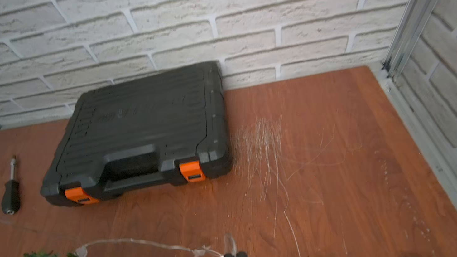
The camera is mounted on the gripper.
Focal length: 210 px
how wide the black case at (147, 124) is?
1: 0.36 m
2: 0.68 m
3: 1.30 m
4: 2.49 m

1

